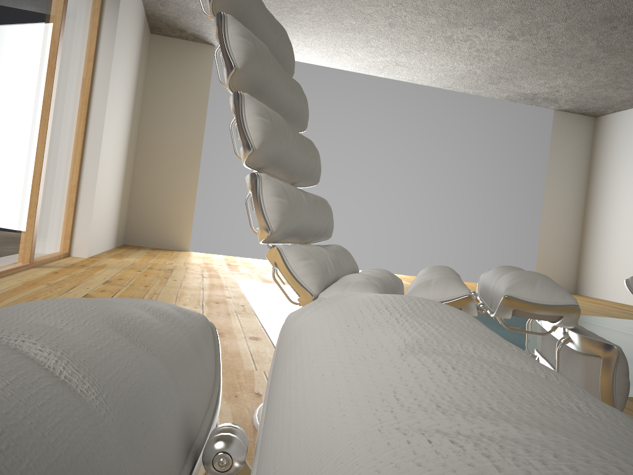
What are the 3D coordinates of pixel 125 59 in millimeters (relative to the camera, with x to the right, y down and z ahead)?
(-1687, -1427, 4848)

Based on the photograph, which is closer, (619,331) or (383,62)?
(619,331)

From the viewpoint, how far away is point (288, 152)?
3.86 ft

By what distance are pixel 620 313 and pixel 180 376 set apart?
229 inches

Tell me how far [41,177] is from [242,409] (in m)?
2.54

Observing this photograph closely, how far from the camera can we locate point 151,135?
633 cm

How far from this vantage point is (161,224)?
250 inches

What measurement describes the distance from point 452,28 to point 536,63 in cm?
124

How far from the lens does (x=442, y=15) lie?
191 inches

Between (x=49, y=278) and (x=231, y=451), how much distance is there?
3.00 meters

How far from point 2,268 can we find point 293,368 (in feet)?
10.0

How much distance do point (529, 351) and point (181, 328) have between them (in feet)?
3.92

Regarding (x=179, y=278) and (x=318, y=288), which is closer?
(x=318, y=288)

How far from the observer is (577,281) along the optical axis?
7.52m

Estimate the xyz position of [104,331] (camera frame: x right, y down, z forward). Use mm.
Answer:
(-90, 47, 232)

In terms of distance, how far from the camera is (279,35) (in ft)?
4.53

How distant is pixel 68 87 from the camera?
3.66m

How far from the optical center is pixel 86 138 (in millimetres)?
4212

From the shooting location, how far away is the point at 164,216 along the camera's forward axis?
637cm

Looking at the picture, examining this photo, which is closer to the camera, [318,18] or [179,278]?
[179,278]

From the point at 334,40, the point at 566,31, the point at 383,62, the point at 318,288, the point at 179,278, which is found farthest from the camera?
the point at 383,62

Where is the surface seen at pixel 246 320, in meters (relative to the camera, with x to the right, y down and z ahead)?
(-0.30, 0.43, 2.38)

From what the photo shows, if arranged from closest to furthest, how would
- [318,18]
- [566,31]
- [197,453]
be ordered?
[197,453] < [566,31] < [318,18]
